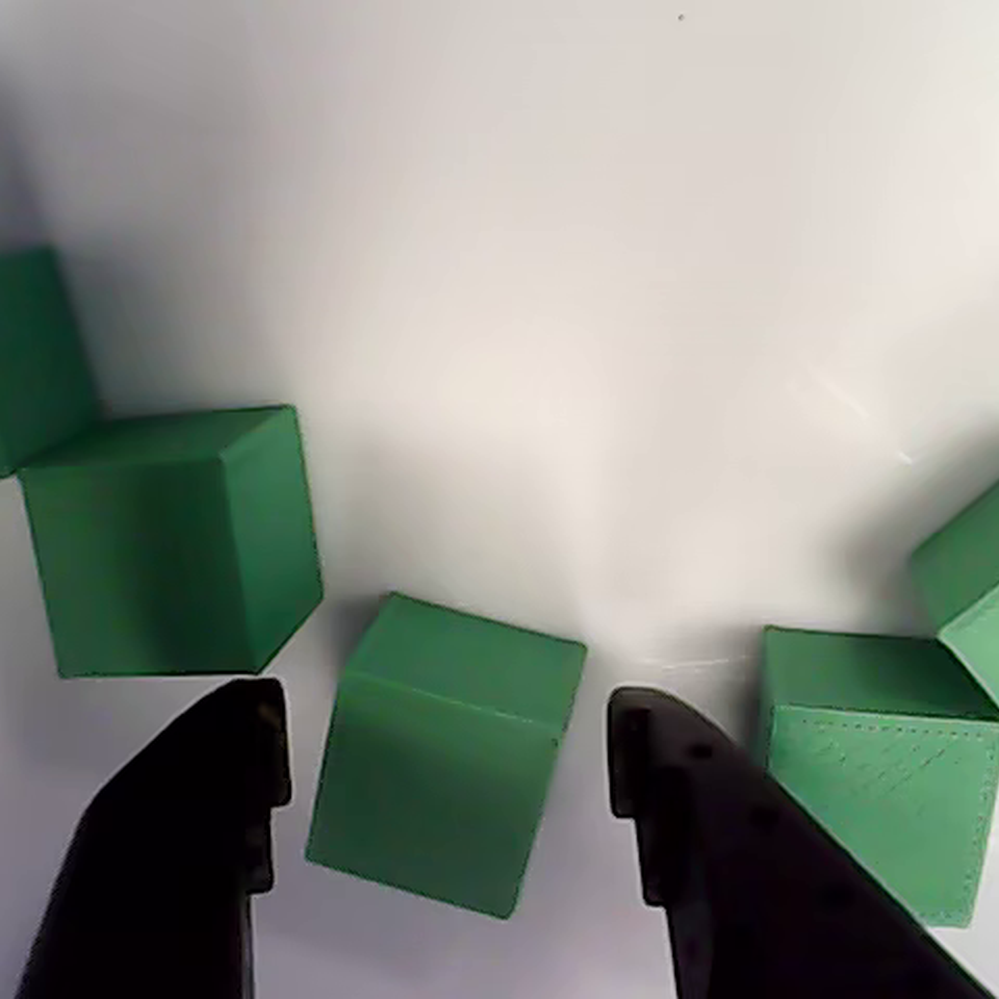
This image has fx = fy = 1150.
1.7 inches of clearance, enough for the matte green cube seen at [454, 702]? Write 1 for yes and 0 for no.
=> 1
